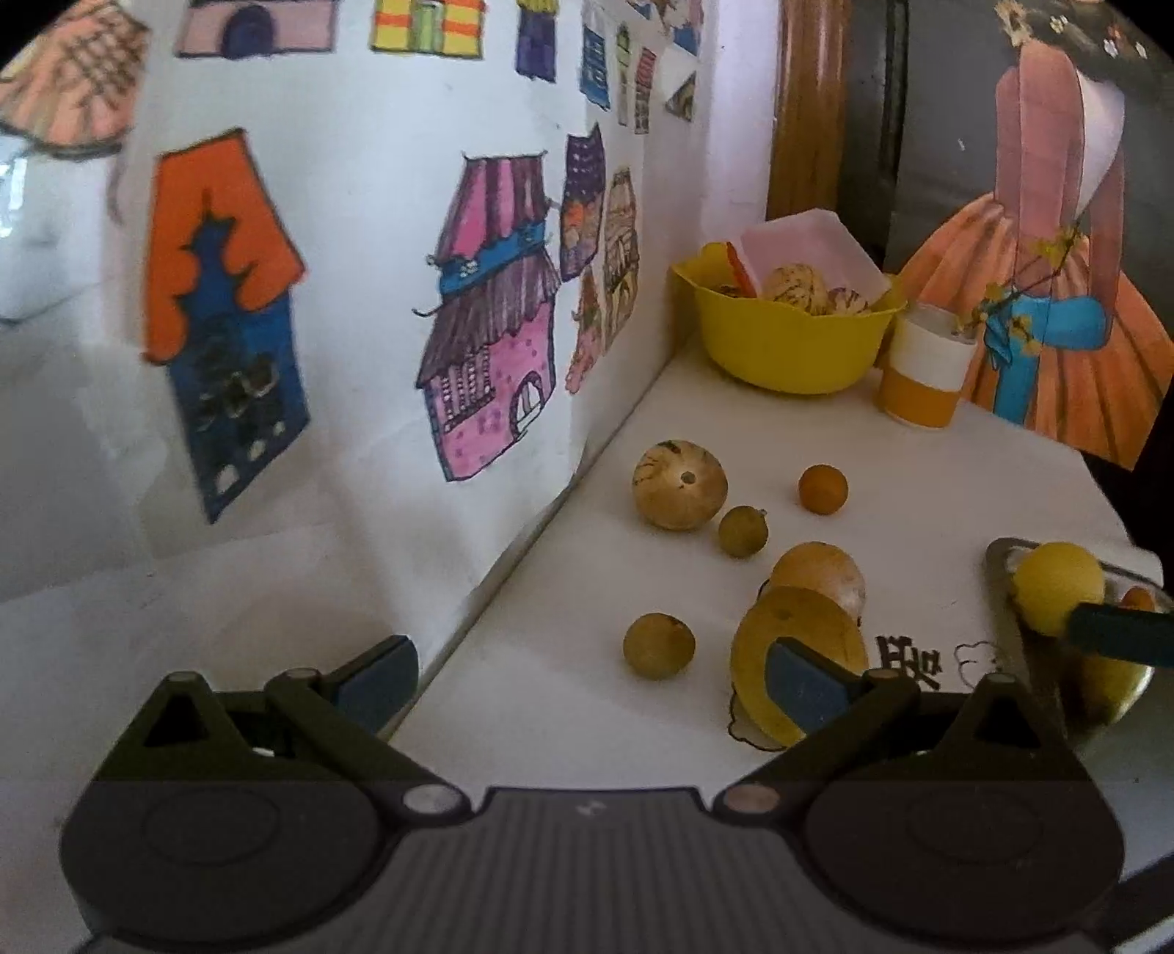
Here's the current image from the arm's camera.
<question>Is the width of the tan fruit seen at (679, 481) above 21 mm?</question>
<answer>yes</answer>
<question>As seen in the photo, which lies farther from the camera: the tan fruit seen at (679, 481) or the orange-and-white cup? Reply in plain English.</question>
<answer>Between the tan fruit seen at (679, 481) and the orange-and-white cup, the one lying at greater depth is the orange-and-white cup.</answer>
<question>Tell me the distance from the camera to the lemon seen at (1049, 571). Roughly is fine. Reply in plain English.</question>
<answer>Along the camera's viewing axis, the lemon seen at (1049, 571) is 217 mm out.</answer>
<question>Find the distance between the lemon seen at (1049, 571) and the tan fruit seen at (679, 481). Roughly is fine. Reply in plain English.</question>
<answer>In the real scene, the lemon seen at (1049, 571) and the tan fruit seen at (679, 481) are separated by 220 mm, point to point.</answer>
